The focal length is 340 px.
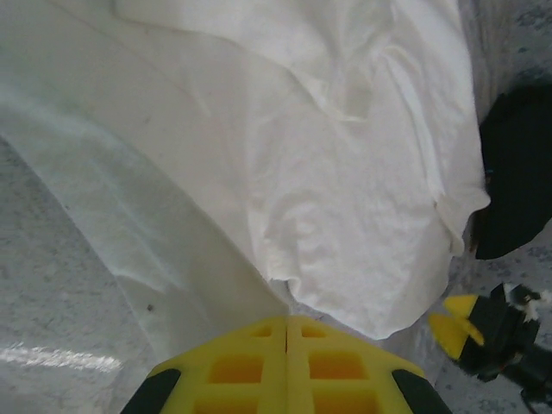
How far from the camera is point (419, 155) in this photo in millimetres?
370

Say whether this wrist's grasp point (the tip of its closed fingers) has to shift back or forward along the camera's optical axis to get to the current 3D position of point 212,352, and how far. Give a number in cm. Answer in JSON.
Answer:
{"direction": "back", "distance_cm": 2.2}

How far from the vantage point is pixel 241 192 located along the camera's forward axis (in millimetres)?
196

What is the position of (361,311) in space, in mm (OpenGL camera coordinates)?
(83, -106, -345)

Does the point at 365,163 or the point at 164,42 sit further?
the point at 365,163

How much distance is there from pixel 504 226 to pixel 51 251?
668 mm

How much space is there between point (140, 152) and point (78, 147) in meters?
0.025

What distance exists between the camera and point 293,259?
9.61 inches

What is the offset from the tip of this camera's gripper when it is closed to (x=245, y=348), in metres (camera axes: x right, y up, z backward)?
(-0.009, 0.005, 0.021)

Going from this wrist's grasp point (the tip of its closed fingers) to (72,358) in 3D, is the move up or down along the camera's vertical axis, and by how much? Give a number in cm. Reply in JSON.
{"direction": "down", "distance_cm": 3.1}

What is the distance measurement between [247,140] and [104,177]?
3.17 inches

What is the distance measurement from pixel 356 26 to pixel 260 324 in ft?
0.759

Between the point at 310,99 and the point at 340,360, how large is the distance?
18.1cm

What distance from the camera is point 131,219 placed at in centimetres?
14.5

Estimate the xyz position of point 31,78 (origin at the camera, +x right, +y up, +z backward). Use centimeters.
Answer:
(-8.6, 4.5, -11.5)

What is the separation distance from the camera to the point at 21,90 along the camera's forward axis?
0.114m

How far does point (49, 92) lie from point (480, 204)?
600 millimetres

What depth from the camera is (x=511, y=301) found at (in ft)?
1.417

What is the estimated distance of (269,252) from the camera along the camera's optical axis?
22.4cm

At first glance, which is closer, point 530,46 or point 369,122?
point 369,122

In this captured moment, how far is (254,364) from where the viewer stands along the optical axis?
72 millimetres

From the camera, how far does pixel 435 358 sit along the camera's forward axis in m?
0.625

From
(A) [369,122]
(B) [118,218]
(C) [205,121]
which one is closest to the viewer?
(B) [118,218]

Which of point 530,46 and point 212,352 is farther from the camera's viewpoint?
point 530,46

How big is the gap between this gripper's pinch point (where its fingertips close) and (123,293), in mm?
98

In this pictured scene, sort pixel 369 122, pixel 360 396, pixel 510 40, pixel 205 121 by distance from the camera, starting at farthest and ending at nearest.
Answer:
pixel 510 40, pixel 369 122, pixel 205 121, pixel 360 396

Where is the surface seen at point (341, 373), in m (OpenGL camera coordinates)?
(0.013, -0.036, -0.073)
